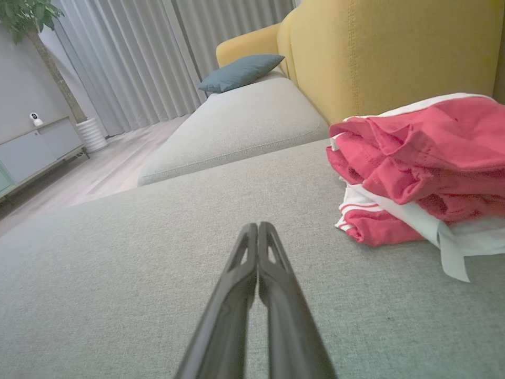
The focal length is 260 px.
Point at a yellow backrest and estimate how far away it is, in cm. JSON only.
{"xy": [380, 54], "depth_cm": 48.3}
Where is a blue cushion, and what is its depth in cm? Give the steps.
Location: (235, 75)
Opposite edges: (204, 90), (277, 55)
Apparent span = sqrt((277 - 204)^2 + (90 - 55)^2) = 81 px
Actual span: about 54.5 cm
Distance = focal length * actual span / apparent span = 260 * 54.5 / 81 = 174.9 cm
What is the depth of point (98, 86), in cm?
360.4
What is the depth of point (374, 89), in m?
0.520
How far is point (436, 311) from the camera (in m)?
0.160
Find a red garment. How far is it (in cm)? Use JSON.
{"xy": [450, 157], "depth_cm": 15.5}
